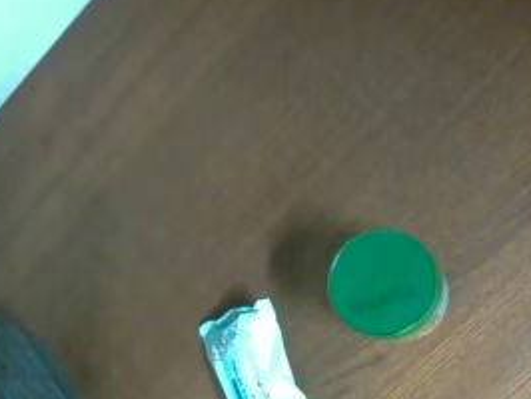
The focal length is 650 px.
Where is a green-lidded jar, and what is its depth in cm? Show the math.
Position in the image: (386, 284)
Edge pixels: (328, 284), (446, 284)
Span in pixels = 446 - 328 = 118 px
True span ≈ 7.0 cm
Depth = focal length × true span / span in pixels = 650 × 7.0 / 118 = 38.6 cm
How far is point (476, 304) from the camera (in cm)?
45.0
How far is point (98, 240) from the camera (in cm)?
56.6
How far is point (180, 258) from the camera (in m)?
0.535
